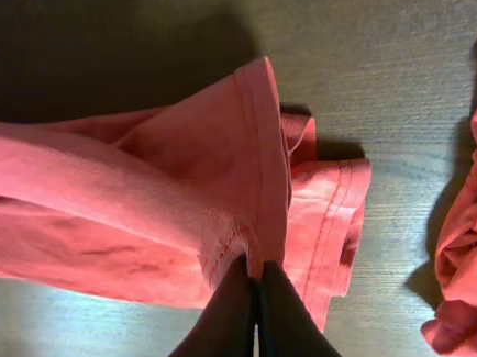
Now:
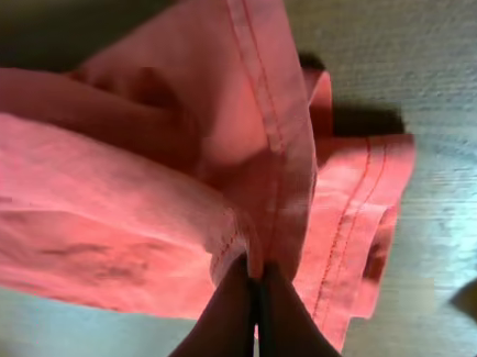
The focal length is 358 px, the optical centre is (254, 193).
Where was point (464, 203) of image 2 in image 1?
[408, 207]
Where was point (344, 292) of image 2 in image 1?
[326, 274]
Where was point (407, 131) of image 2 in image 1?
[366, 157]
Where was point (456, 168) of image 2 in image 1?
[401, 182]
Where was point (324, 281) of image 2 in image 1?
[312, 266]
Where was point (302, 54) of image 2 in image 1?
[294, 106]
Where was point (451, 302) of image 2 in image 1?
[405, 285]
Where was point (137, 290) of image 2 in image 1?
[162, 283]
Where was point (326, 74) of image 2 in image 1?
[312, 118]
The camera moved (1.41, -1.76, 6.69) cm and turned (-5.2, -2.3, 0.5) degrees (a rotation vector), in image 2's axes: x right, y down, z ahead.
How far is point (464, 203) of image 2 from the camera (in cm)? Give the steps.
Match in image 1: (408, 207)
Lens distortion: small
Without the rotation = (408, 207) rotated by (5.2, 2.3, -0.5) degrees = (425, 173)
Disparity in x = 425 − 464 = -39 px
Pixels from centre = 425 − 254 = 171 px
Depth = (focal length × move right − pixels from centre × move ahead) / disparity = (358 × 1.41 − 171 × 6.69) / (-39) = (504.78 − 1143.99) / (-39) = -639.21 / (-39) = 16.4 cm
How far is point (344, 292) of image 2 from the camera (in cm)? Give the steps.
Match in image 1: (326, 274)
Lens distortion: small
Without the rotation = (326, 274) rotated by (5.2, 2.3, -0.5) degrees = (340, 240)
Disparity in y = 240 − 292 = -52 px
Pixels from centre = 240 − 193 = 47 px
Depth = (focal length × move down − pixels from centre × move ahead) / disparity = (358 × (-1.76) − 47 × 6.69) / (-52) = (-630.08 − 314.43) / (-52) = -944.51 / (-52) = 18.2 cm
